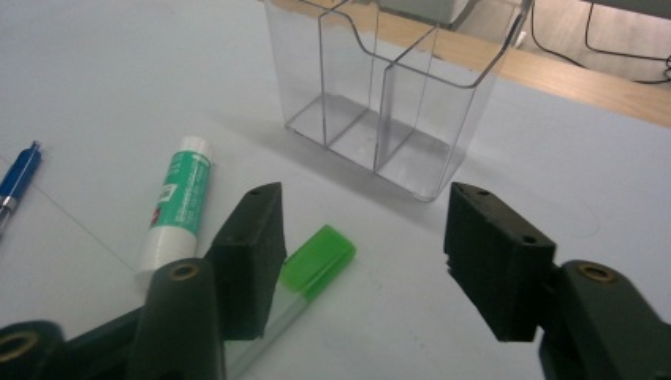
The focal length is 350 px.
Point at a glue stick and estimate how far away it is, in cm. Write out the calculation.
Pixel: (171, 241)
Opposite edges: (155, 206), (199, 220)
Apparent size = √((199 - 155)² + (220 - 206)²) = 46 px
Real size ≈ 2.5 cm
Distance from the camera = focal length · real size / apparent size = 350 · 2.5 / 46 = 19.0 cm
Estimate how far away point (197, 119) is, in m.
0.274
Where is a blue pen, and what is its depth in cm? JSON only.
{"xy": [21, 170], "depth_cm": 22.8}
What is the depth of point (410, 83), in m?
0.166
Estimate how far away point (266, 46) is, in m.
0.342
